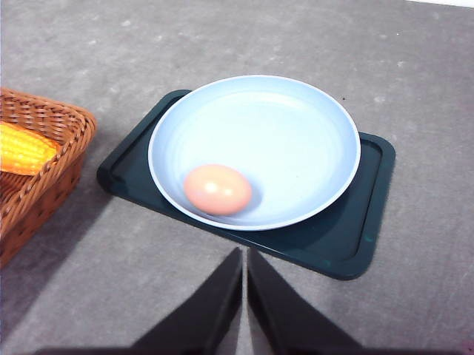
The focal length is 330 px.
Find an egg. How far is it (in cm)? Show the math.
Pixel: (218, 190)
Endpoints: (184, 189), (251, 189)
Apparent size = 251 - 184 = 67 px
Real size ≈ 5.6 cm
Depth = focal length · real size / apparent size = 330 · 5.6 / 67 = 27.6 cm
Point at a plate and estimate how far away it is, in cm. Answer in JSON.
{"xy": [275, 129], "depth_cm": 35.9}
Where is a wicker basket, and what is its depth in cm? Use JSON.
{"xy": [30, 199], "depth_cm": 24.8}
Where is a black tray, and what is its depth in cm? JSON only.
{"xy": [333, 243], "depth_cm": 27.6}
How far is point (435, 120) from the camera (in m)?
0.37
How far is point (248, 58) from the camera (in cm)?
46.8
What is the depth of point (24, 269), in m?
0.28
